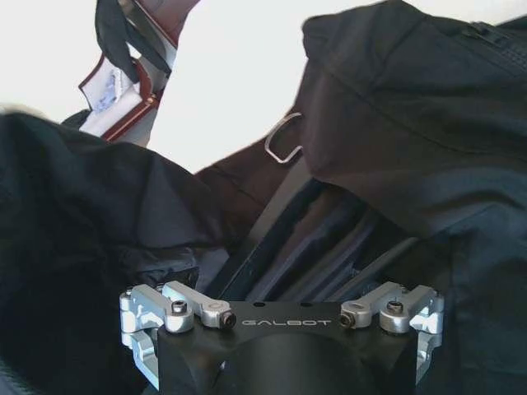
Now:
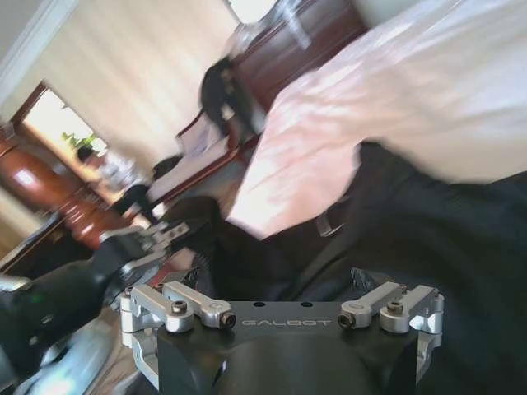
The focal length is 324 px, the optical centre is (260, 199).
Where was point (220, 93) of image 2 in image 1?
[120, 27]
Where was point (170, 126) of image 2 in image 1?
[67, 76]
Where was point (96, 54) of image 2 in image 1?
out of view
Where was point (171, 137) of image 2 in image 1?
[72, 90]
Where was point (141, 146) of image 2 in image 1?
[36, 104]
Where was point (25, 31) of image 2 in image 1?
out of view
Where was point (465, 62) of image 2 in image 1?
out of view
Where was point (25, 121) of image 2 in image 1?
out of view
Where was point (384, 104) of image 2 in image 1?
out of view
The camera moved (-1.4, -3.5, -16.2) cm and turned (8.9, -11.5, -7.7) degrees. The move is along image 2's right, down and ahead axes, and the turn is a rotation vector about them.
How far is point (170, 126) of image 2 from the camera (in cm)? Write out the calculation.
Match in image 1: (67, 76)
Lens distortion: small
Without the rotation = (67, 76) rotated by (-8.9, 11.5, 7.7) degrees = (165, 121)
Disparity in x = 165 - 170 = -5 px, too small to triangulate
Depth by eye ~ 395.0 cm
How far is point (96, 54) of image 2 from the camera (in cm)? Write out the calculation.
Match in image 1: out of view, so can't triangulate
Depth by eye ~ 364.1 cm
